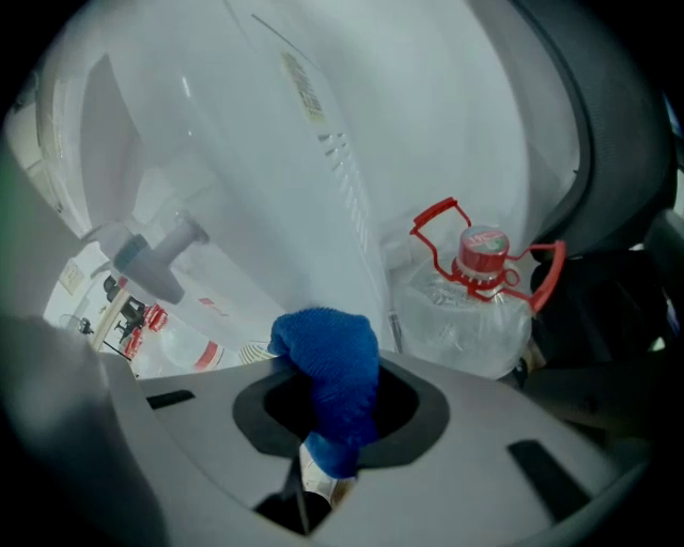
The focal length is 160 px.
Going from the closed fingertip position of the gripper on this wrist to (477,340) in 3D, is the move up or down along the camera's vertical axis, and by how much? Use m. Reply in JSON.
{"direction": "down", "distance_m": 0.035}

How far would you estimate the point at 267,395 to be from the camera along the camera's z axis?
0.053m

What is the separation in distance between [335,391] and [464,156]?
0.354 metres

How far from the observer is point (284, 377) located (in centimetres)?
6.4

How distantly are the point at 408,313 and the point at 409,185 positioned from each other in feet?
0.742

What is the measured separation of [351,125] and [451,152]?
172 millimetres

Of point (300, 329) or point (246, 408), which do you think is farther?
point (300, 329)

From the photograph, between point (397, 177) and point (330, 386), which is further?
point (397, 177)

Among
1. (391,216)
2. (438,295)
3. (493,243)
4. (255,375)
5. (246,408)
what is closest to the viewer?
(246,408)

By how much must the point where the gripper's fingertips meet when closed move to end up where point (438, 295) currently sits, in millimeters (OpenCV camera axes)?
(143, -17, 104)

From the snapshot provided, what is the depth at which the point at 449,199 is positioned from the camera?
0.672 ft

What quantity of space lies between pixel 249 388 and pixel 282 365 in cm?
2.1

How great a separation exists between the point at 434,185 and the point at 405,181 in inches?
2.14

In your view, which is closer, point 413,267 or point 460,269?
point 460,269

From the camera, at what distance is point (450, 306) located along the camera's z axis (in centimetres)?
18.9

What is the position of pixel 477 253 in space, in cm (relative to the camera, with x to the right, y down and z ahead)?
(14.5, -1.8, 14.7)

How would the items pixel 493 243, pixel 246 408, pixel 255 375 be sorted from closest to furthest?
1. pixel 246 408
2. pixel 255 375
3. pixel 493 243

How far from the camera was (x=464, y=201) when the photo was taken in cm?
25.6

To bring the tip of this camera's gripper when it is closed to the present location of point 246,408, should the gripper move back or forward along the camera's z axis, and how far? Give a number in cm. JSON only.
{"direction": "back", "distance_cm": 6.4}

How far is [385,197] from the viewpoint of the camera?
283 mm

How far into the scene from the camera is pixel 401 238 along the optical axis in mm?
342

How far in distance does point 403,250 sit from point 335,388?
34.5 centimetres

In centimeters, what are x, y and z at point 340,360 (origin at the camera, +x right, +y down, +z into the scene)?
(-0.1, 4.2, 6.9)

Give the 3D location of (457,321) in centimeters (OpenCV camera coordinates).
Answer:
(14.8, 6.6, 17.9)

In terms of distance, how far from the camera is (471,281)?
0.557ft

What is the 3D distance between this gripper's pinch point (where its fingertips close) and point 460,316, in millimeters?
171

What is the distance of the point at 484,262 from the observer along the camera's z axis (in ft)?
0.478
